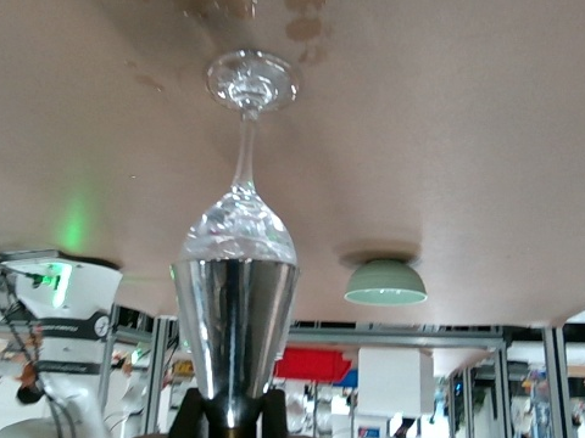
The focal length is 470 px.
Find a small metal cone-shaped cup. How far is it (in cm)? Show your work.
Pixel: (233, 299)
Opposite edges: (235, 259), (235, 426)
Apparent size = 426 - 259 = 167 px
Actual size: about 4.9 cm
Distance = focal length * actual size / apparent size = 470 * 4.9 / 167 = 13.8 cm
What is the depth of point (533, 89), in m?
0.331
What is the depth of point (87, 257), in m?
0.871
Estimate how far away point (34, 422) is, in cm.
84.3
